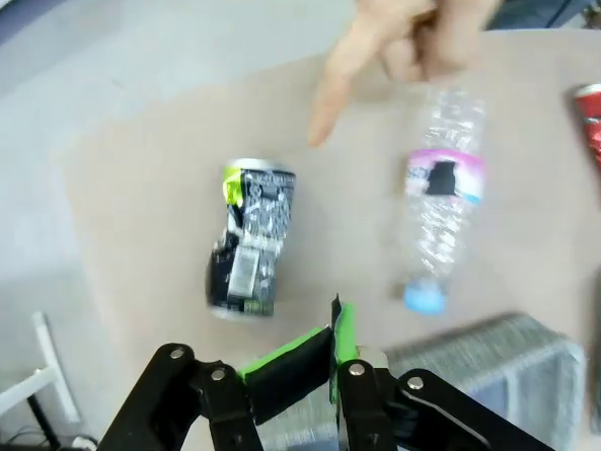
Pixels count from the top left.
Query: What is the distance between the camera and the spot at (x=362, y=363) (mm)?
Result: Looks like 105 mm.
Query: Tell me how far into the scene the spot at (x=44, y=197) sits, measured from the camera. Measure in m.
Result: Roughly 1.172 m from the viewpoint.
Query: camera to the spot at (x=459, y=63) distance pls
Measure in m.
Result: Estimated at 0.176 m.
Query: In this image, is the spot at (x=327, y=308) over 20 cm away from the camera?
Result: yes
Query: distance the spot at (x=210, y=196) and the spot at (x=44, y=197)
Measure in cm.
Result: Close to 127.1 cm.
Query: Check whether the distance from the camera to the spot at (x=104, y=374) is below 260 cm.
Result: yes
